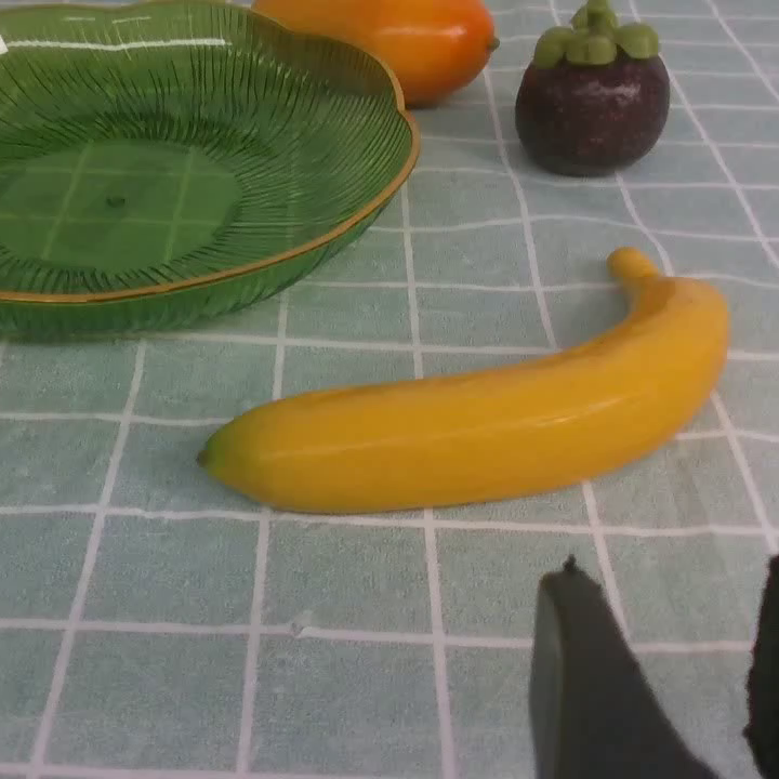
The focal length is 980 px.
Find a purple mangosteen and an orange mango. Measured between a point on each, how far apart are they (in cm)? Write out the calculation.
Purple mangosteen: at (591, 97), depth ≈ 40.4 cm
Orange mango: at (407, 43), depth ≈ 44.8 cm
Gap across the image ≈ 8.0 cm
Depth gap = 44.8 − 40.4 = 4.4 cm
Total distance = √(gap across the image² + depth gap²) = √(8.0² + 4.4²) = 9.1 cm
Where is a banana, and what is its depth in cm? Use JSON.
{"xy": [483, 423], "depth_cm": 27.0}
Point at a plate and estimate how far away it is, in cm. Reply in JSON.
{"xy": [104, 196], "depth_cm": 41.7}
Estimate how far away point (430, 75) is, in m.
0.46
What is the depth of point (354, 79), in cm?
42.6
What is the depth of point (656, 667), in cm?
24.8
